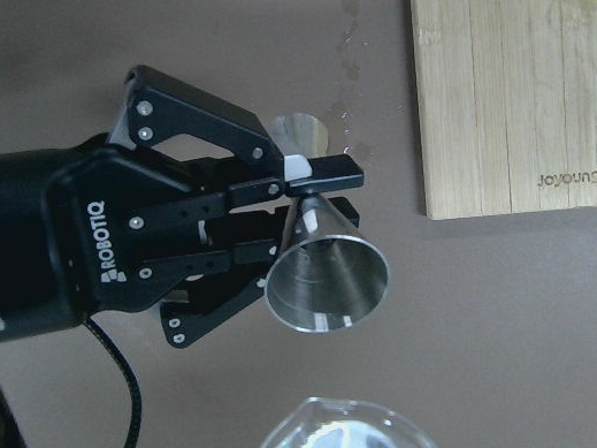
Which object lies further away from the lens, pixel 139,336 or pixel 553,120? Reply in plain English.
Pixel 139,336 lies farther out.

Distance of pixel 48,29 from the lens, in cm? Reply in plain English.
About 44.6 centimeters from the camera.

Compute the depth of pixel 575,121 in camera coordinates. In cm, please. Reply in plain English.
Roughly 40.8 centimeters from the viewpoint.

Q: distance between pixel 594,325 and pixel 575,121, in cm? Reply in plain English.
I get 17.1 centimeters.

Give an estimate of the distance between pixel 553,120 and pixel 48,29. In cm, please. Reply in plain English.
They're about 42.0 centimeters apart.

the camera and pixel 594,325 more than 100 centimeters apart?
No.

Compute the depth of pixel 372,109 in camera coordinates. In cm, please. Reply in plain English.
Its depth is about 43.6 centimeters.

